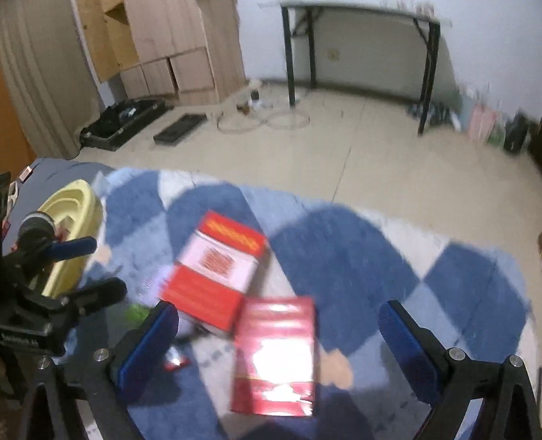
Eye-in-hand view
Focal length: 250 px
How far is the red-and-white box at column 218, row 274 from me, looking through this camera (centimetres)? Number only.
19

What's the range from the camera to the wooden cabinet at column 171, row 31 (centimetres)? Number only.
124

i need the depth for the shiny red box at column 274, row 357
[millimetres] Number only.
153

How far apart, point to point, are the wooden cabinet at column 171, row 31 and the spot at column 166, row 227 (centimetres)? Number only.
173

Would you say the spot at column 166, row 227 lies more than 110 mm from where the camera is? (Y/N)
Y

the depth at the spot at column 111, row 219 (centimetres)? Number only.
30

